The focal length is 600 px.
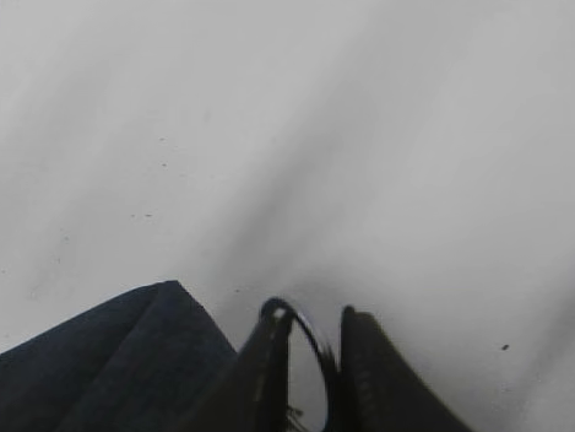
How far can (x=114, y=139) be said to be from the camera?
42.2cm

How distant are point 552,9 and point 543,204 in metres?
0.09

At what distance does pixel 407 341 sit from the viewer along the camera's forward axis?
0.767 feet

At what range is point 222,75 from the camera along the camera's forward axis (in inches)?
14.77

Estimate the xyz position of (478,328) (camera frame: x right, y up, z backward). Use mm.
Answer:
(71, -41, -219)

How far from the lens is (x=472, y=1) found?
278mm

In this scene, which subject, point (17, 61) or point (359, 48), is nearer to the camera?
point (359, 48)

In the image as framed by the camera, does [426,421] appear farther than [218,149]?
No

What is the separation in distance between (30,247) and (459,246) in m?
0.32

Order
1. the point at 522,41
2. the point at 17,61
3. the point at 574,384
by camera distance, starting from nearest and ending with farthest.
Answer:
the point at 574,384, the point at 522,41, the point at 17,61

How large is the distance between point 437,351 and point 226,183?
0.519 ft

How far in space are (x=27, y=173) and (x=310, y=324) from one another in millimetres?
312

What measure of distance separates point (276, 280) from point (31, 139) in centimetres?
30.2

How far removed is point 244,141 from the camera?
0.34m

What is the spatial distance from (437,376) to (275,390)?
0.14m

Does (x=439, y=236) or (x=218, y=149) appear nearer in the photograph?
(x=439, y=236)

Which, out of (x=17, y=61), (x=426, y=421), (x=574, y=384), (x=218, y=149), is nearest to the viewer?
(x=426, y=421)

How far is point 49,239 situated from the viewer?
0.42 m

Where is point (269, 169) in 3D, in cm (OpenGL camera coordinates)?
(-1.0, 2.4, -31.9)

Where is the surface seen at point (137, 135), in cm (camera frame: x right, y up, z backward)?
(-9.9, 5.3, -40.6)

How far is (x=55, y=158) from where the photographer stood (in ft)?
1.51

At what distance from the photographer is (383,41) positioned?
0.30m

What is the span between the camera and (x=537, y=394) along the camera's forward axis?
0.20m
